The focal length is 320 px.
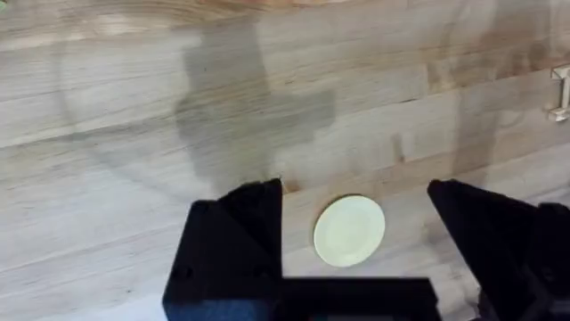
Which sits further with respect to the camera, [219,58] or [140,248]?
[140,248]

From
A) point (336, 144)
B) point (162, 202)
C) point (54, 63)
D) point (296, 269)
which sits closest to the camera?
point (54, 63)

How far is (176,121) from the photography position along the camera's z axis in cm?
38.3

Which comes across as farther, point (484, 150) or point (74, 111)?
point (484, 150)

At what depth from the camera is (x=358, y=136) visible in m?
0.45

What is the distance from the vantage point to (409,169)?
488 mm

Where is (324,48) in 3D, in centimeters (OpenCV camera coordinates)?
(5.3, -14.4, 40.6)

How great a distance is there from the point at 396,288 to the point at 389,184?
393mm

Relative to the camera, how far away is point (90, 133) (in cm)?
36.2

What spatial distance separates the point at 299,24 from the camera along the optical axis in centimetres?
39.0

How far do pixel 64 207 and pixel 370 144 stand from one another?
39.5 cm

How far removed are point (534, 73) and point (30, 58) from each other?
2.196 feet

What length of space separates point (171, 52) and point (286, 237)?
0.28m

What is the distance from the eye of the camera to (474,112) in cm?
49.1

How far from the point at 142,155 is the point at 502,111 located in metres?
0.53

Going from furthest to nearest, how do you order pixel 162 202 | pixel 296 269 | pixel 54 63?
pixel 296 269 → pixel 162 202 → pixel 54 63

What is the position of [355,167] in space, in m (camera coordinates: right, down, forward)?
(0.105, 0.005, 0.463)

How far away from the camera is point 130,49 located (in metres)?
0.35

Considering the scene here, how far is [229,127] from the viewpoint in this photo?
0.40 meters

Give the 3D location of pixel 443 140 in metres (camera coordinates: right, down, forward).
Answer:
(0.244, -0.035, 0.490)

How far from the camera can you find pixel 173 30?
35.7cm

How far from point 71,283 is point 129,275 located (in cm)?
6.6

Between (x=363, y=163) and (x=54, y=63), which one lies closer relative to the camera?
(x=54, y=63)
